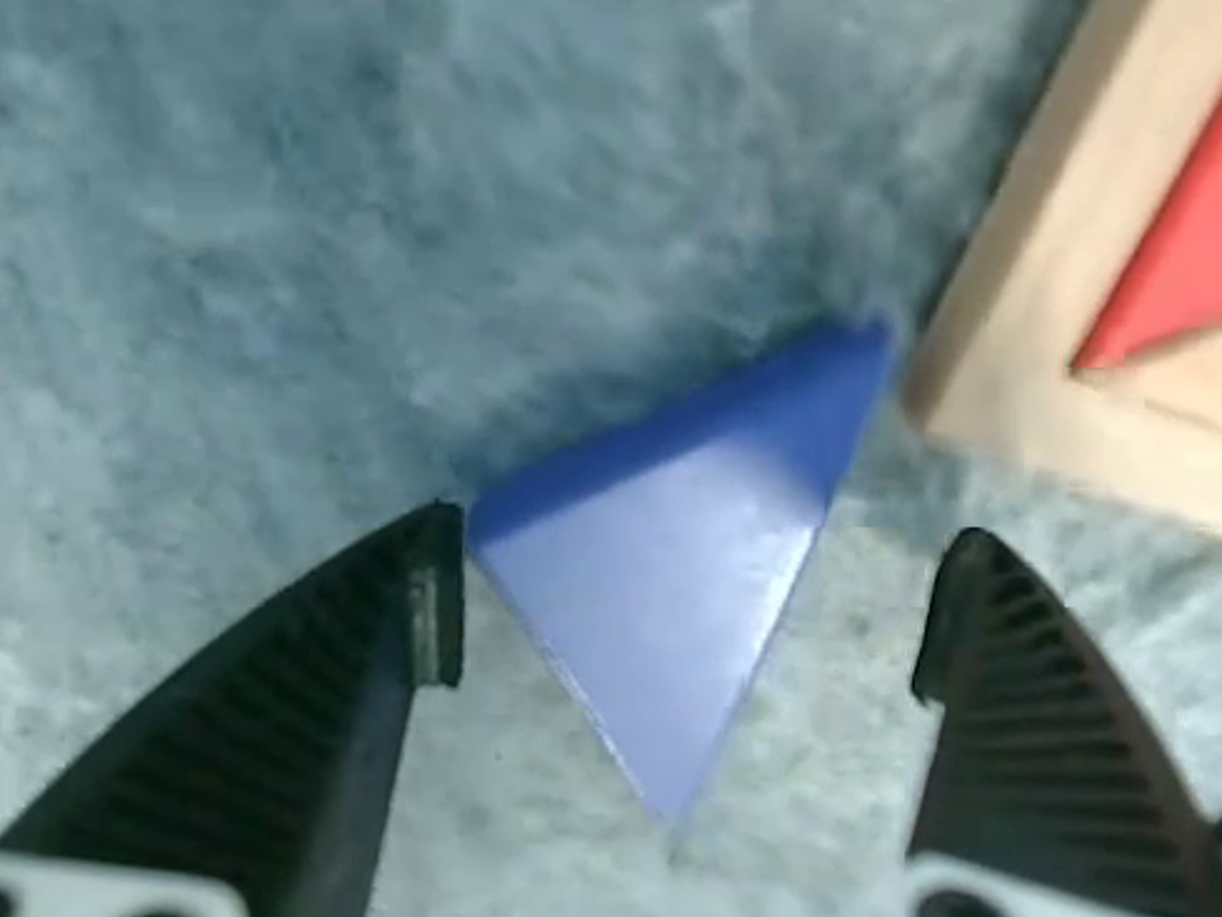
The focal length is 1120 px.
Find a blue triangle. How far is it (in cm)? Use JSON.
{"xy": [645, 550], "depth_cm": 11.4}
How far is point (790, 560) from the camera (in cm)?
11.4
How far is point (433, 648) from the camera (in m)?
0.11
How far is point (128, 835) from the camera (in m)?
0.08
